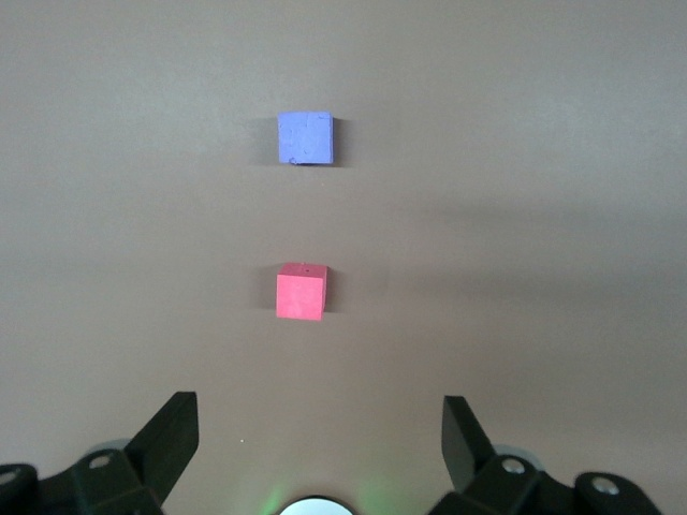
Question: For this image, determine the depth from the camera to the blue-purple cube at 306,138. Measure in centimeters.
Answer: roughly 49.3cm

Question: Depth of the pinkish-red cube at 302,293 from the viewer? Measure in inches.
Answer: roughly 21.3in

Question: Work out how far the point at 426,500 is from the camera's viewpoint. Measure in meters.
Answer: roughly 0.688m

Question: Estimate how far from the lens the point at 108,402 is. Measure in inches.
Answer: roughly 26.1in

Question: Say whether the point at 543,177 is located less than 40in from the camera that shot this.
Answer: yes

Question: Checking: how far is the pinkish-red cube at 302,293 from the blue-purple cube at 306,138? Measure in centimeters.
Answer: roughly 19.3cm

